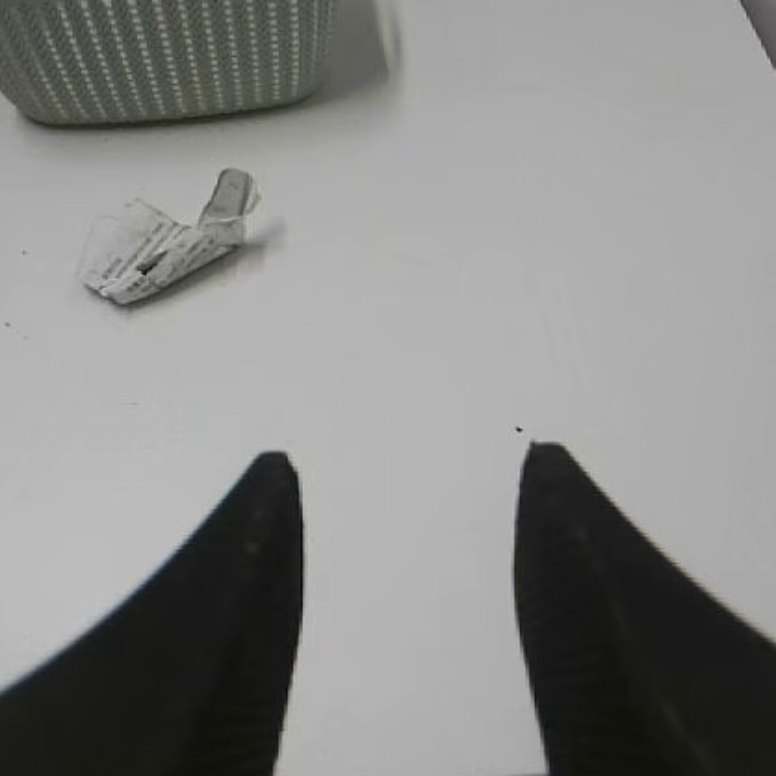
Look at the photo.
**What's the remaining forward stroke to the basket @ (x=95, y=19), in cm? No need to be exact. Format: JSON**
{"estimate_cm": 37}

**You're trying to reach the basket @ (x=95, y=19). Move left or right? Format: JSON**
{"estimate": "left"}

